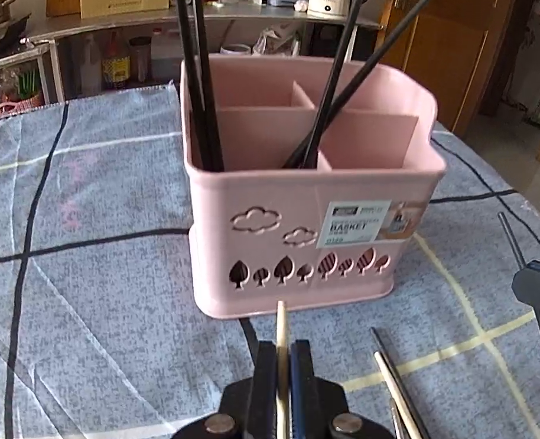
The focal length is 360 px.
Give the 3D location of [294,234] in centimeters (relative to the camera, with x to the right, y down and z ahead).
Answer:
(1.3, 0.8, 19.9)

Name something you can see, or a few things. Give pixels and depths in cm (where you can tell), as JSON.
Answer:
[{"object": "pink utensil basket", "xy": [310, 230], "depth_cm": 20.2}, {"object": "counter", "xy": [168, 20]}, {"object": "blue checked tablecloth", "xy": [50, 325], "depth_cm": 20.6}]

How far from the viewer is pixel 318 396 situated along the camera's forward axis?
0.09 m

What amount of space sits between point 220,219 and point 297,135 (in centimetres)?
6.9

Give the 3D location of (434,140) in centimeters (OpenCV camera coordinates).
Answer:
(23.1, -11.7, 47.2)

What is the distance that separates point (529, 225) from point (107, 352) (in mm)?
431

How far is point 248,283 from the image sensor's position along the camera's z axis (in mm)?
220

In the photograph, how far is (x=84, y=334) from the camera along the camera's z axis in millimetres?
205

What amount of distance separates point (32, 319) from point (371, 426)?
0.763 feet

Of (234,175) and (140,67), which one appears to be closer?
(234,175)

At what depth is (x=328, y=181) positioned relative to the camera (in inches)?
6.95

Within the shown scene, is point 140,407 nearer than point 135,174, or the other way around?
point 140,407

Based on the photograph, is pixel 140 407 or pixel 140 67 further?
pixel 140 67

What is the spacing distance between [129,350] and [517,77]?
372.3cm

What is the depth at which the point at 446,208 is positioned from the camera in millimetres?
346

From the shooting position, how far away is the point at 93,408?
16.9 cm

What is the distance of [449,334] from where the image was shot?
0.756 feet

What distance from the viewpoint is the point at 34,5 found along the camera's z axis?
103.2 cm
